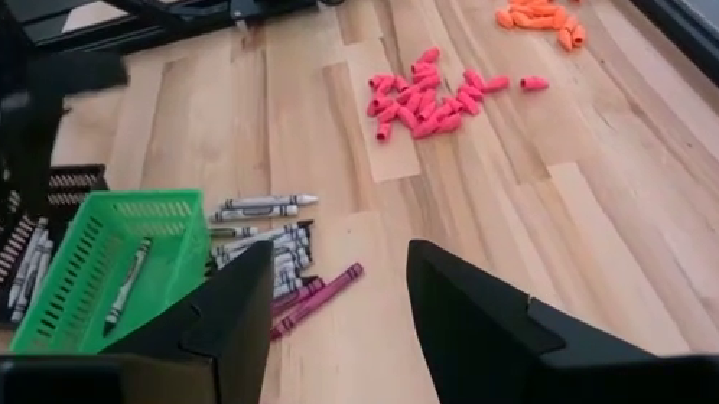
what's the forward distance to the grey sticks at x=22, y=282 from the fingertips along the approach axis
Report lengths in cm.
26.7
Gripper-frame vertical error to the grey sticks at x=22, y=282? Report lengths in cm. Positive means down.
+18.3
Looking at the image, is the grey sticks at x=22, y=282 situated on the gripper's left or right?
left
